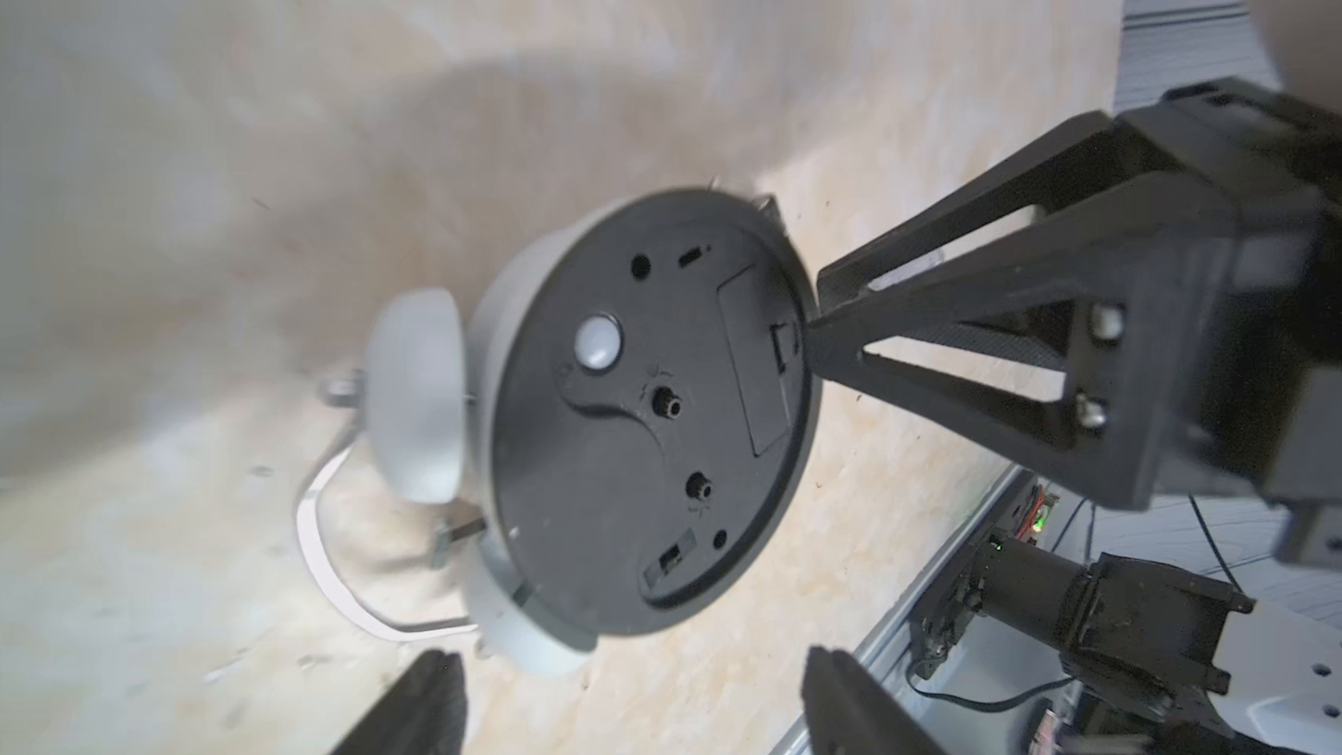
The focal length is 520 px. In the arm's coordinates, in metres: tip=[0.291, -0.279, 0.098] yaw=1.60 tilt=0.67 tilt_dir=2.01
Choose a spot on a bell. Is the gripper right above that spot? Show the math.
Bell: pixel (416, 398)
Where the gripper would land: (537, 576)
Error right in the image ≈ -0.023 m
Error up in the image ≈ 0.043 m
Image right, in the arm's axes = (cos(yaw), sin(yaw)) = (cos(1.60), sin(1.60)) = (-0.029, 1.000)
Image up, in the arm's axes = (-sin(yaw), cos(yaw)) = (-1.000, -0.029)
Move = error right × image right + error up × image up = -0.023 × (-0.029, 1.000) + 0.043 × (-1.000, -0.029) = (-0.042, -0.024) m
Goal = tip + move = (0.291, -0.279) + (-0.042, -0.024) = (0.249, -0.303) m
Length of the move = √((-0.042)² + (-0.024)²) = 0.048 m
Lined up (within 0.02 m)? 0.048 ≥ 0.02, so no
